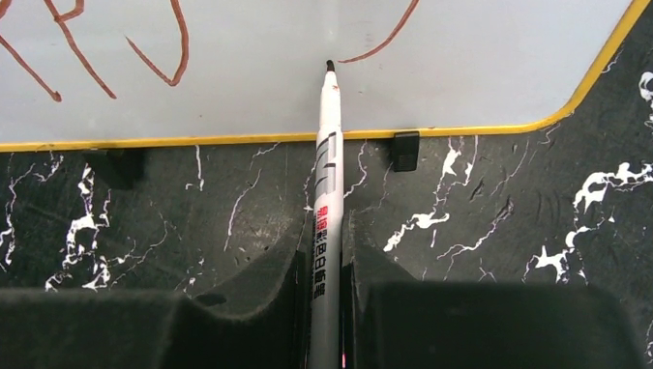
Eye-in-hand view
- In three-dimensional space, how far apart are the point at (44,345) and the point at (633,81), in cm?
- 30.4 cm
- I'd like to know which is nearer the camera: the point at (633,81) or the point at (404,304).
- the point at (404,304)
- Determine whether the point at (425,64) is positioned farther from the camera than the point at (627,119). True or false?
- false
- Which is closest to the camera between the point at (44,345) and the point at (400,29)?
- the point at (44,345)
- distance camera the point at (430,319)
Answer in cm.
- 3.2 cm
